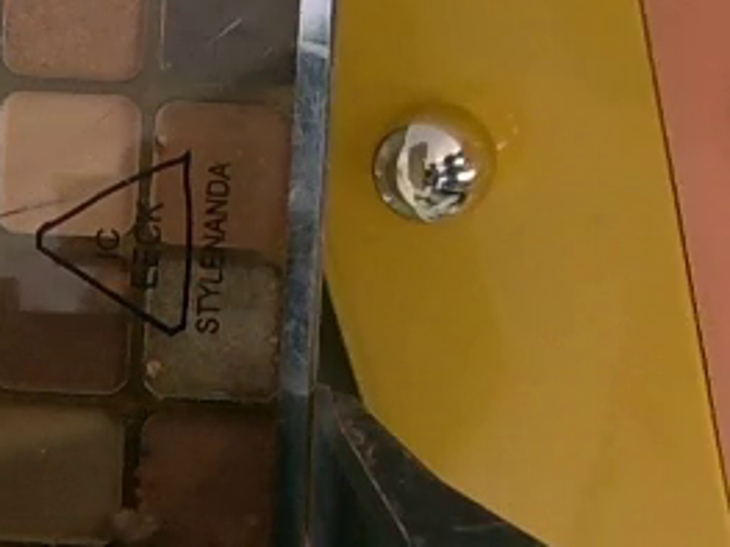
### How far is the long brown eyeshadow palette at column 129, row 226 from the surface at column 228, row 45?
Around 2.7 cm

### For this image, is the camera closer to the surface at column 525, row 204 or not, when compared with the long brown eyeshadow palette at column 129, row 226? Answer yes or no.
No

### how about the surface at column 503, row 4, is it farther than 9.1 cm from the camera
Answer yes or no.
Yes

### Any idea how far the surface at column 503, row 4 is from the surface at column 562, row 104?
Around 2.0 cm

### Tell me the distance from the camera to the surface at column 228, row 45.
Around 14.0 cm

